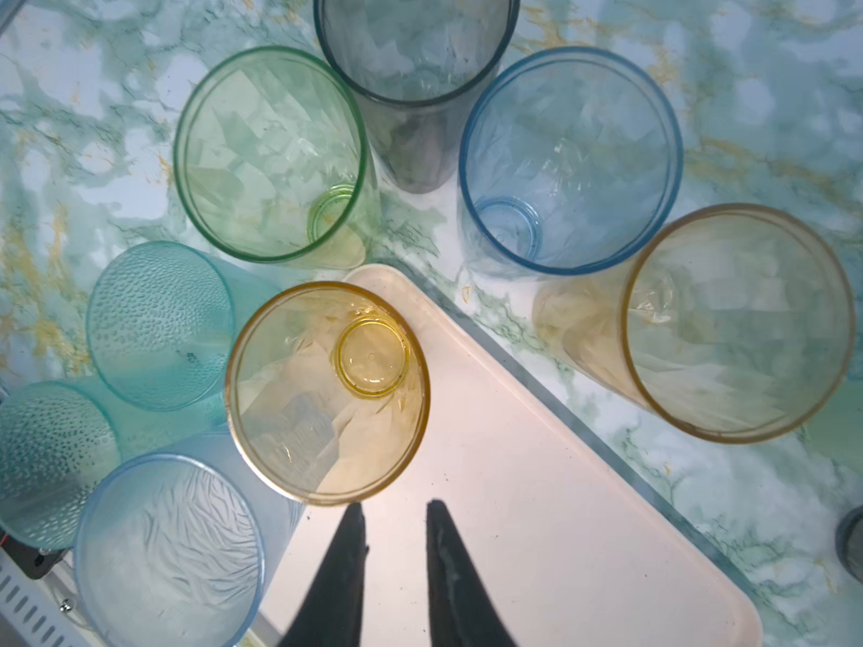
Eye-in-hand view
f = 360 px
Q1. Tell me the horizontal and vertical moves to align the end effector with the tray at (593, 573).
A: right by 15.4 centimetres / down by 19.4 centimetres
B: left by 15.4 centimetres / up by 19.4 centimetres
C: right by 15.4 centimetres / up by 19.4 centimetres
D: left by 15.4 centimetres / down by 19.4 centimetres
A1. A

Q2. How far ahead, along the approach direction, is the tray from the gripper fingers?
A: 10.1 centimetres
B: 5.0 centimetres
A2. A

